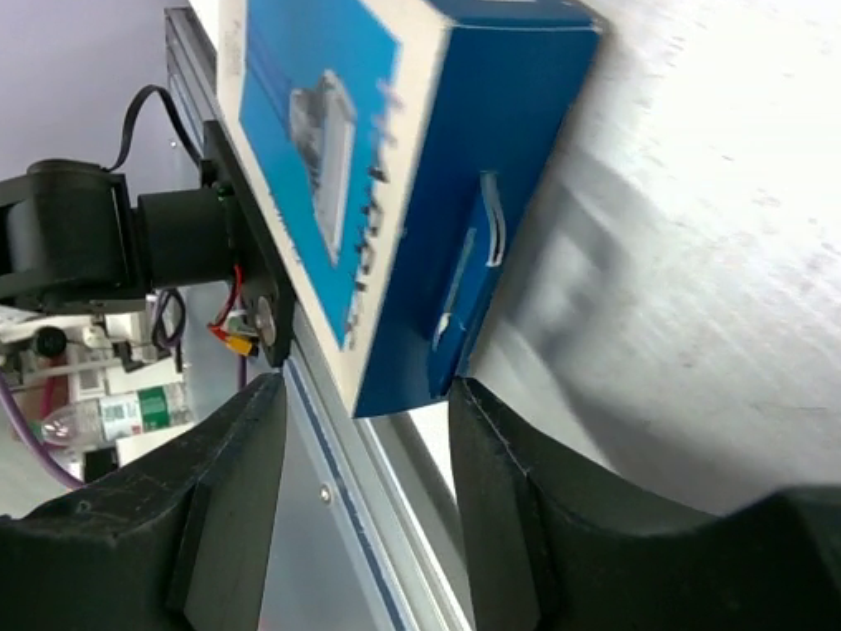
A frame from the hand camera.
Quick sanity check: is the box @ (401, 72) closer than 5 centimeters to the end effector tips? No.
